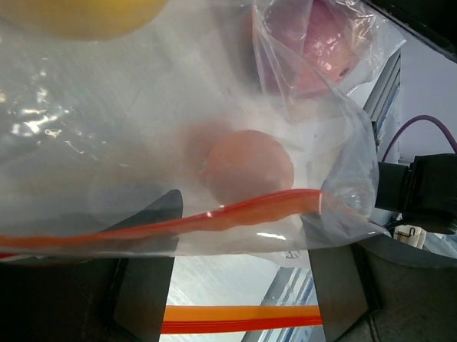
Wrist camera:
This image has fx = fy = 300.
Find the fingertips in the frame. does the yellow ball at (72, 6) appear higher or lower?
higher
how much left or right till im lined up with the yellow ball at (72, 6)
59 mm left
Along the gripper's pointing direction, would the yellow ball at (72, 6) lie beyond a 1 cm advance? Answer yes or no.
yes
